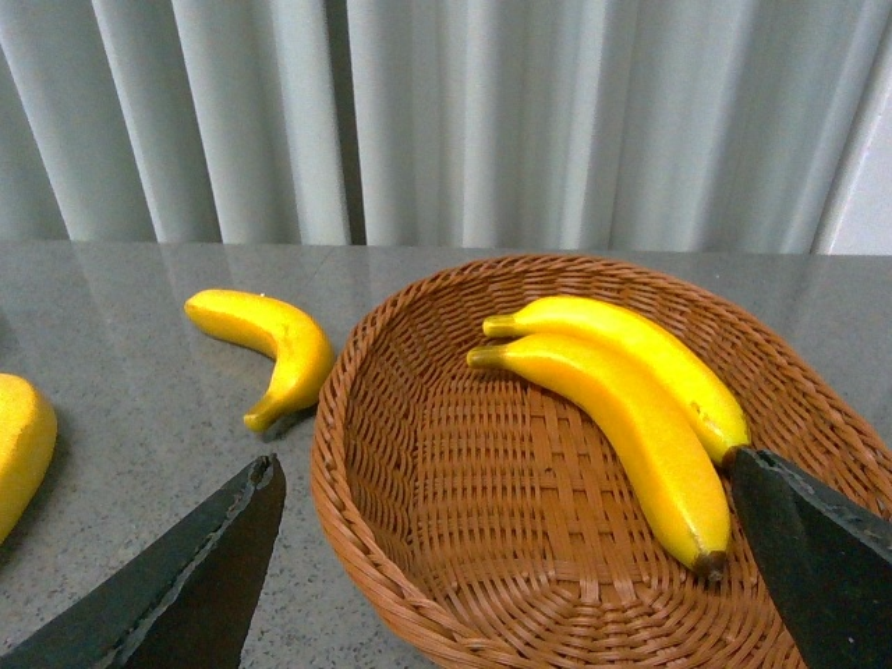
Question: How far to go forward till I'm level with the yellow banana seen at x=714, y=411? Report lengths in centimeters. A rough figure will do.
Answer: 16cm

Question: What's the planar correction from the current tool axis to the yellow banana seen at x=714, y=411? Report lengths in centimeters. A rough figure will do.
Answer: 13cm right; 11cm down

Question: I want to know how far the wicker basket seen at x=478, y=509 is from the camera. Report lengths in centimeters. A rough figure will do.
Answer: 28cm

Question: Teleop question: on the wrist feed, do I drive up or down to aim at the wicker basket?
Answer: Down

